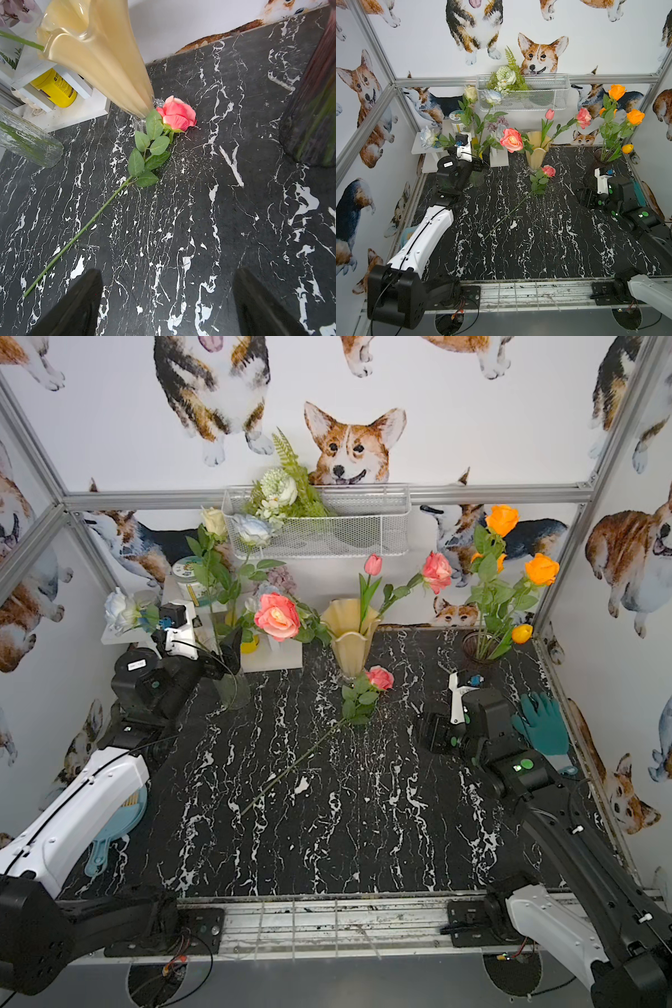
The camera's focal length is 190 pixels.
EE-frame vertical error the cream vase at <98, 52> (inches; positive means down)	-4.2
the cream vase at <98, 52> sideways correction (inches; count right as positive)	-3.7
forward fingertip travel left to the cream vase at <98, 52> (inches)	8.4
